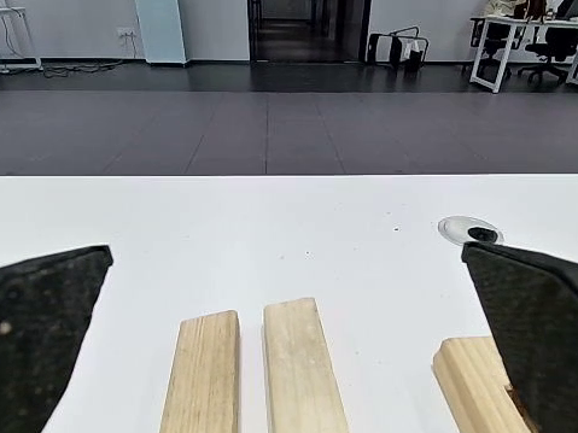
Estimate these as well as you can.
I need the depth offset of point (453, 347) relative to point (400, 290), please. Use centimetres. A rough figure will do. -8 centimeters.
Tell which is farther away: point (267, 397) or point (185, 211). Point (185, 211).
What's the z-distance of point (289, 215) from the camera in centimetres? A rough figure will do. 41 centimeters.
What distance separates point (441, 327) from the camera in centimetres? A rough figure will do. 26 centimeters.
